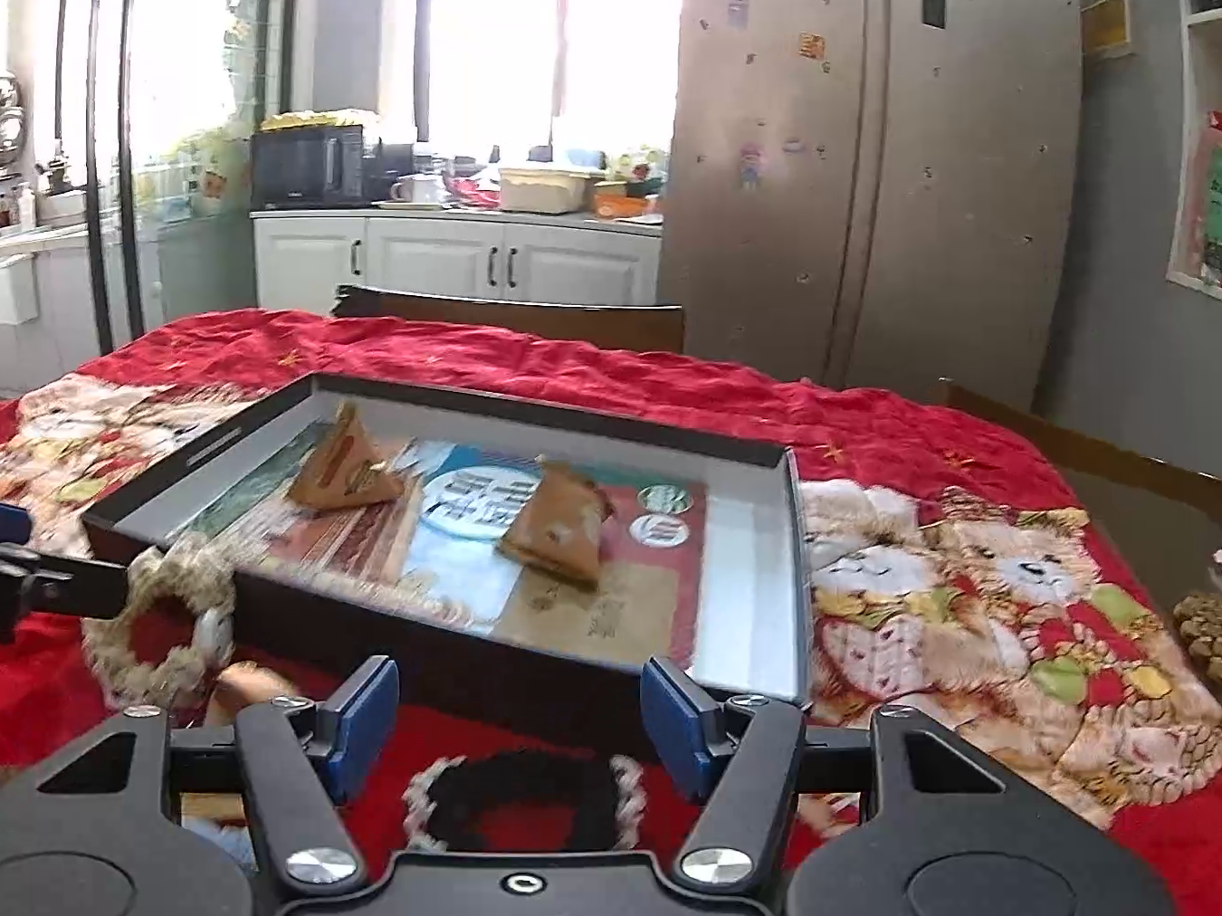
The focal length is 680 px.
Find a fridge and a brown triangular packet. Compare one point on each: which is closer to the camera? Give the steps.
Fridge: pixel (875, 141), depth ≈ 108.1 cm
Brown triangular packet: pixel (347, 472), depth ≈ 34.3 cm
Comparison: 34.3 < 108.1
Answer: brown triangular packet
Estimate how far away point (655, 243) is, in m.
1.672
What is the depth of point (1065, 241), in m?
1.007
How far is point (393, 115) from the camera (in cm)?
208.2
